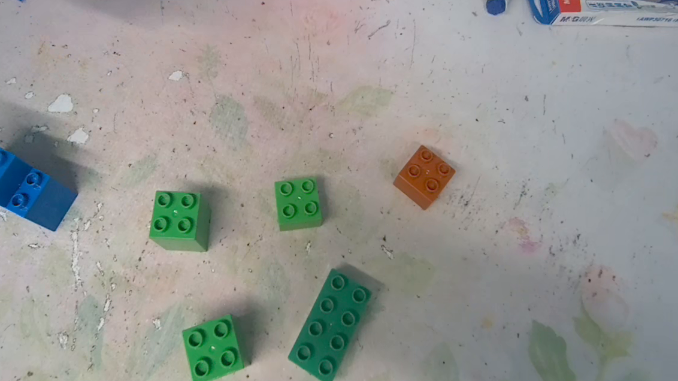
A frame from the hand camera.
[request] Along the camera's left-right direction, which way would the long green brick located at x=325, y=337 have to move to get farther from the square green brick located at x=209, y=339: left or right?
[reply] right
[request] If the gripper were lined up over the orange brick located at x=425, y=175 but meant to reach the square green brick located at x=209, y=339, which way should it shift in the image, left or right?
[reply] left
